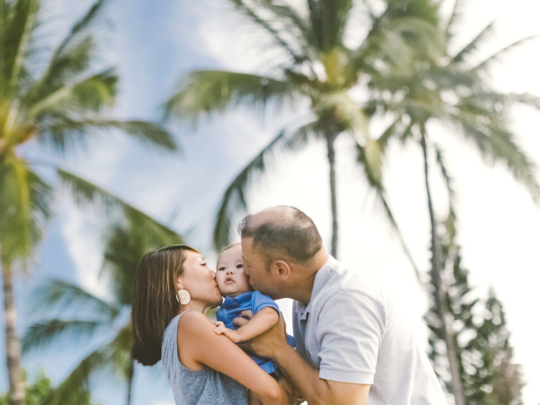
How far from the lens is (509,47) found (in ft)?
47.4

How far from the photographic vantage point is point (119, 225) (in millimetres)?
13047

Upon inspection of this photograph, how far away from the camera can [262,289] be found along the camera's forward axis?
288 centimetres

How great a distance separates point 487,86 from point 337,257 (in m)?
5.08

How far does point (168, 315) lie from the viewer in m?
2.88

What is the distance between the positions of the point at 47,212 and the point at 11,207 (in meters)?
1.06

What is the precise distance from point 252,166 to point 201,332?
30.6ft

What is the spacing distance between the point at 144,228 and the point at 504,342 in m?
22.4

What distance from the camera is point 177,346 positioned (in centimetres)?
263

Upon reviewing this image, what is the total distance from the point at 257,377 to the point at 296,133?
10.6 metres

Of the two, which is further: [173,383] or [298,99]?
[298,99]

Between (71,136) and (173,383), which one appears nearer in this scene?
(173,383)

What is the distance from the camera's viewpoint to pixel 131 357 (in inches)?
120

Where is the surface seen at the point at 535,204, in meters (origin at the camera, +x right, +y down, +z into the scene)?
(6.05, 0.04, 12.06)

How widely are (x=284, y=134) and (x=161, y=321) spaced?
9709 millimetres

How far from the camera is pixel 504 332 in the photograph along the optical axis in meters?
27.5

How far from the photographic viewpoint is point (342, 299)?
245 centimetres

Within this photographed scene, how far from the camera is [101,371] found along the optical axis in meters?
13.8

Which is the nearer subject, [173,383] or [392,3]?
[173,383]

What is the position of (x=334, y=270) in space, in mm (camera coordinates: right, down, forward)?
(327, 345, 2643)

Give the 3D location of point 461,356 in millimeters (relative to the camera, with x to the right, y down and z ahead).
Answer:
(10020, 8058, 27557)
